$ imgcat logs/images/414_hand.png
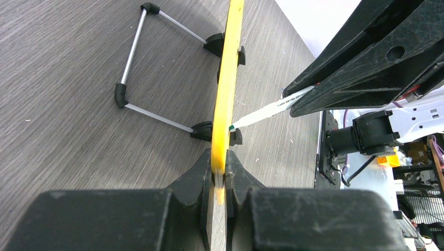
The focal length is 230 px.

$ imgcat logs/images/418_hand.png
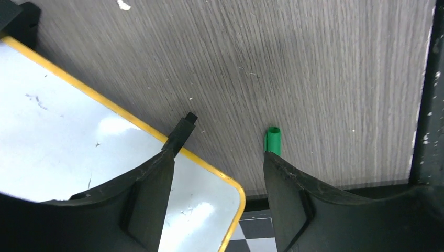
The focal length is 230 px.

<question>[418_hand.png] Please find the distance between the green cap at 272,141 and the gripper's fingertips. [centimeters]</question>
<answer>6.6</answer>
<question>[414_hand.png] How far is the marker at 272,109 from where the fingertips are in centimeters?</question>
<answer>6.5</answer>
